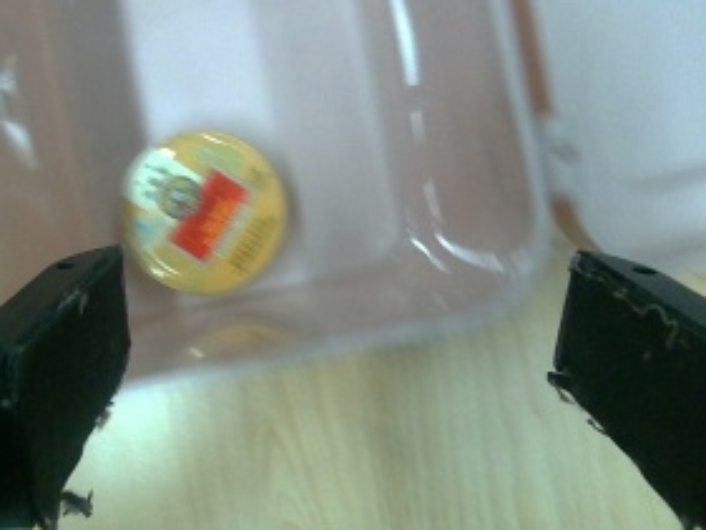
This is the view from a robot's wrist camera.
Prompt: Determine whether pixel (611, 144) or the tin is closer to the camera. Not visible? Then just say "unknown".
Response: the tin

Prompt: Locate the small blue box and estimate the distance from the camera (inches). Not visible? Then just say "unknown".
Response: unknown

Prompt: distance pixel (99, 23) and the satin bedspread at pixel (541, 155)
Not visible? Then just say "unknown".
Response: unknown

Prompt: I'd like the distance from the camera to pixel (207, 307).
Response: approx. 9.9 in

